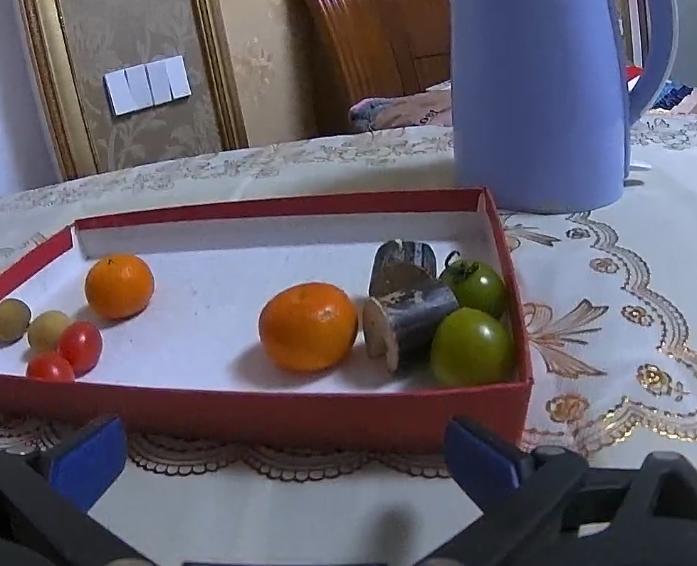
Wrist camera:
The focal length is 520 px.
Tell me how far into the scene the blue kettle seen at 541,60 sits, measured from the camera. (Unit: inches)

That's 13.2in.

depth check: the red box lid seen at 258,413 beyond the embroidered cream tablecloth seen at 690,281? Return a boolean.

False

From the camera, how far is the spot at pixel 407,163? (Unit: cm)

50.9cm, roughly.

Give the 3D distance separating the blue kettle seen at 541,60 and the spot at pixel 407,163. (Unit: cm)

Looks like 19.6cm.

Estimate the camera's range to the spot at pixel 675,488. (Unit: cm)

7.4cm or so.

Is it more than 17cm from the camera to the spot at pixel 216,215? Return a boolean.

True

